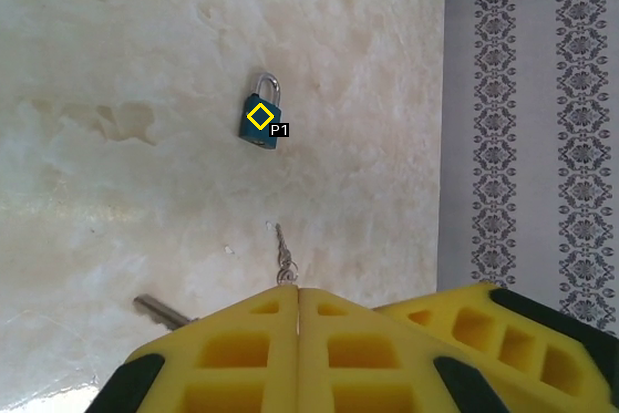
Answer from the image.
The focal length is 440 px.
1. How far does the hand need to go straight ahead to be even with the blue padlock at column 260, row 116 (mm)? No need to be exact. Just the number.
266
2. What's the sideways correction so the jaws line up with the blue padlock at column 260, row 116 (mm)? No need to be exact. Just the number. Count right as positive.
-31
